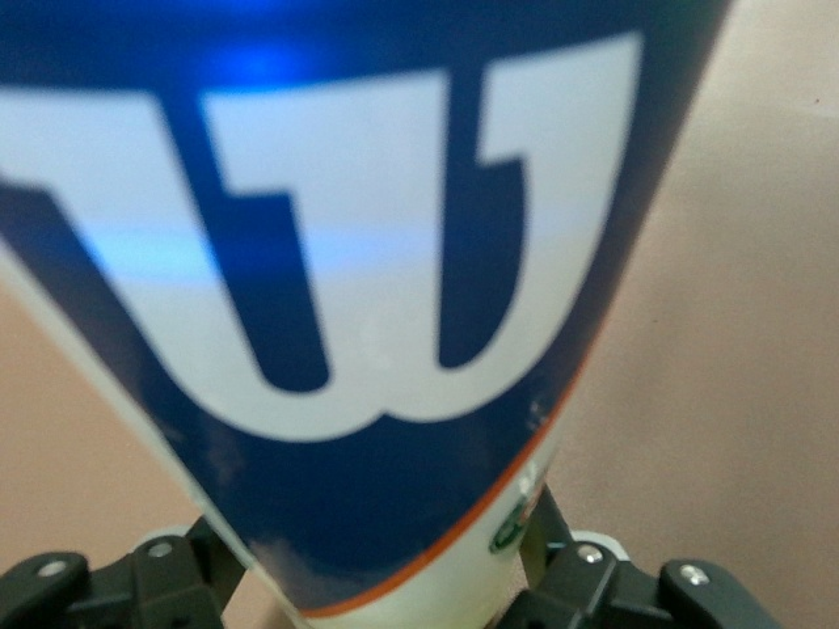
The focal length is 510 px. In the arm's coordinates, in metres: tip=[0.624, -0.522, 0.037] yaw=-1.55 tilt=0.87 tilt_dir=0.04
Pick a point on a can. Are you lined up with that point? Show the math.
Can: pixel (355, 300)
Where the gripper would land, going straight down: (399, 550)
Error right in the picture ≈ 0.005 m, ignoring height (the point only appears left of the landing spot because of the viewpoint)
Error up in the picture ≈ -0.026 m, ignoring height (the point only appears above the landing spot because of the viewpoint)
Picture right, in the arm's axes = (cos(yaw), sin(yaw)) = (cos(-1.55), sin(-1.55)) = (0.021, -1.000)
Picture up, in the arm's axes = (-sin(yaw), cos(yaw)) = (1.000, 0.021)
Move = error right × picture right + error up × picture up = 0.005 × (0.021, -1.000) + (-0.026) × (1.000, 0.021) = (-0.026, -0.006) m
Goal = tip + move = (0.624, -0.522) + (-0.026, -0.006) = (0.598, -0.528) m
Distance to move = √((-0.026)² + (-0.006)²) = 0.027 m
Lined up (within 0.02 m)? 0.027 ≥ 0.02, so no
